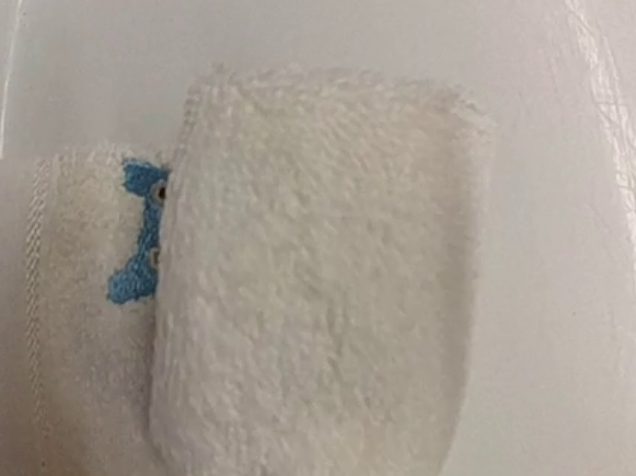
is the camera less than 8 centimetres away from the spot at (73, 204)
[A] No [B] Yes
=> [A] No
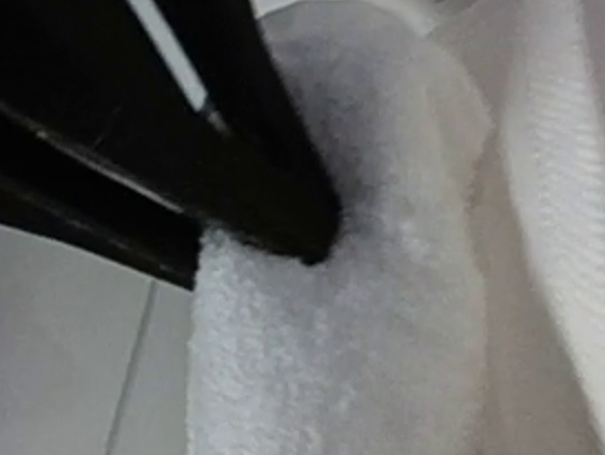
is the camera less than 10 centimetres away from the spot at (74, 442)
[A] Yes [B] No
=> [B] No
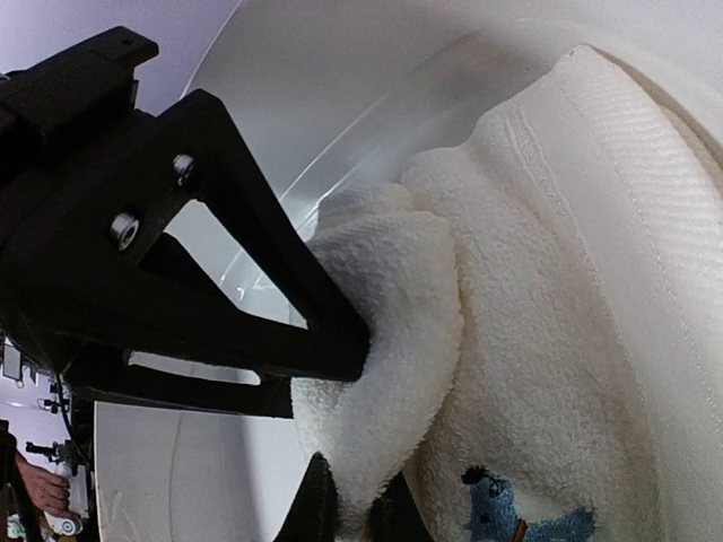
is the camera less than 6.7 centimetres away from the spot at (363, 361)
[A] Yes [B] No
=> [B] No
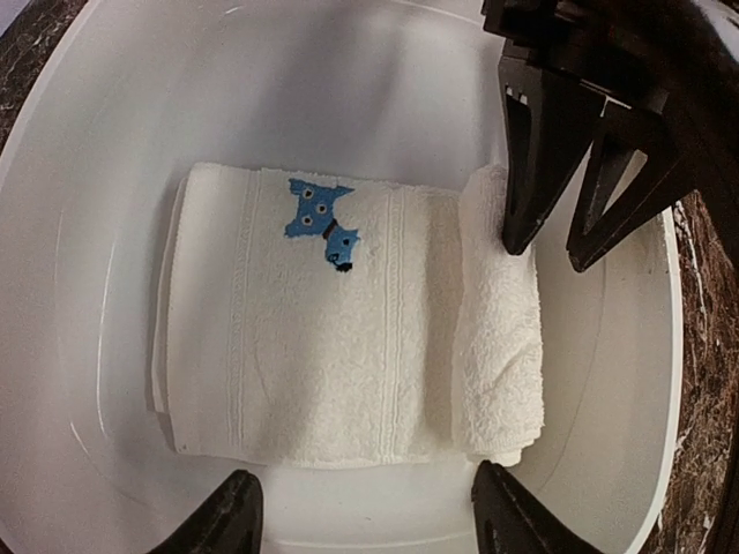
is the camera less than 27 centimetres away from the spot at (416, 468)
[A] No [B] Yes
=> [B] Yes
